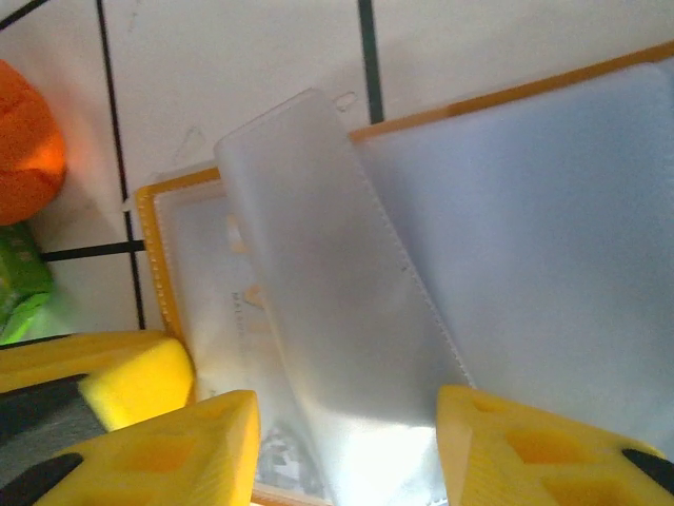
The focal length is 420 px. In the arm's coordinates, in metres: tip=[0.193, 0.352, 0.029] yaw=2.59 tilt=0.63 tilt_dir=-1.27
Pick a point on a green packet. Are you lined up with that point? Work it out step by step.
Green packet: at (26, 284)
Going straight down, the gripper lands at: (361, 397)
Error right in the picture ≈ -0.146 m
Error up in the picture ≈ 0.022 m
Picture right, in the arm's axes = (cos(yaw), sin(yaw)) = (cos(2.59), sin(2.59)) = (-0.852, 0.524)
Picture up, in the arm's axes = (-sin(yaw), cos(yaw)) = (-0.524, -0.852)
Move = error right · picture right + error up · picture up = -0.146 · (-0.852, 0.524) + 0.022 · (-0.524, -0.852) = (0.113, -0.095) m
New position = tip + move = (0.193, 0.352) + (0.113, -0.095) = (0.306, 0.257) m
Length of the move = √(0.113² + (-0.095)²) = 0.148 m
Lined up (within 0.02 m)? 0.148 ≥ 0.02, so no
